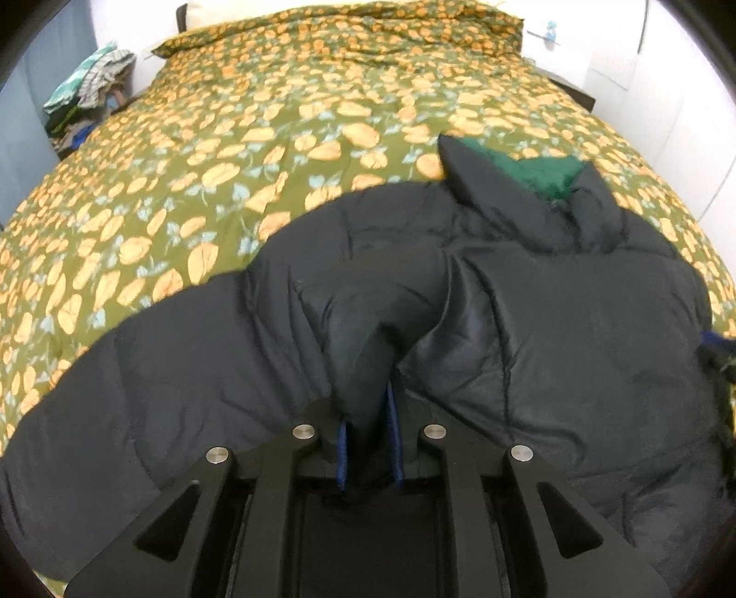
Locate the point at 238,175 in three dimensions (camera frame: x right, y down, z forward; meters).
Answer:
(-0.130, -0.131, 0.246)

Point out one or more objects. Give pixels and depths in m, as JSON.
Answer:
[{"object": "wide bed", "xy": [285, 137], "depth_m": 0.282}, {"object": "olive quilt", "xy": [207, 193], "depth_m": 0.231}]

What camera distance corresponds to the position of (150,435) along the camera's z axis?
0.10 meters

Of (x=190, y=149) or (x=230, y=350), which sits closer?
(x=230, y=350)

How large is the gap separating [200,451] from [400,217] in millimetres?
172

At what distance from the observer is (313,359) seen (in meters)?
0.13

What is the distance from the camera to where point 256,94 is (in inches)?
16.11

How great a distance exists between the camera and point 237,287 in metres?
0.16

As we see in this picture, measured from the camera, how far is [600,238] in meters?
0.17

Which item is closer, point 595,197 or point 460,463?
point 460,463

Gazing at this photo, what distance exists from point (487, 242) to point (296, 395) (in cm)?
13.7

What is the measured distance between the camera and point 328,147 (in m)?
0.26

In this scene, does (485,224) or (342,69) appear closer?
(485,224)

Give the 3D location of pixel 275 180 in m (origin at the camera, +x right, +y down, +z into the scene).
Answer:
(-0.085, -0.117, 0.239)

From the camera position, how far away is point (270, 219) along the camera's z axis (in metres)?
0.21

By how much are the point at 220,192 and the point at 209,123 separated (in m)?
0.25

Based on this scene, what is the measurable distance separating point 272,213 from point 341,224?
0.268 feet

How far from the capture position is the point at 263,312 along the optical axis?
0.15 meters
